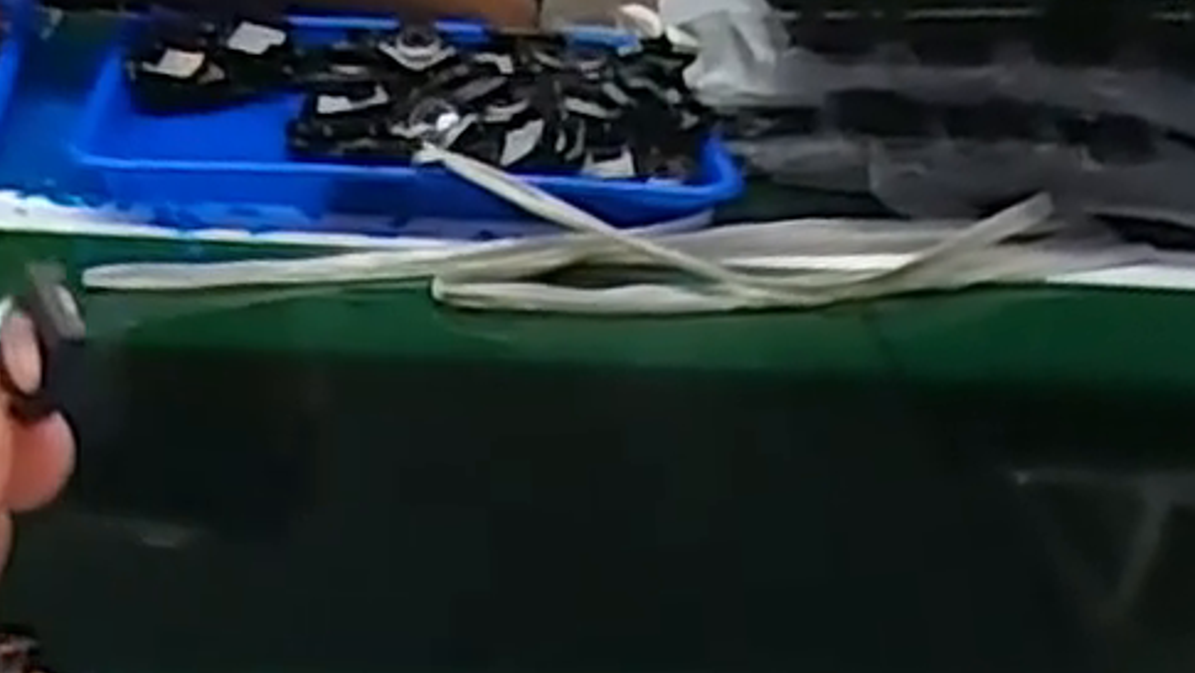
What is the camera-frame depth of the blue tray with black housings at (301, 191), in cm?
86.5
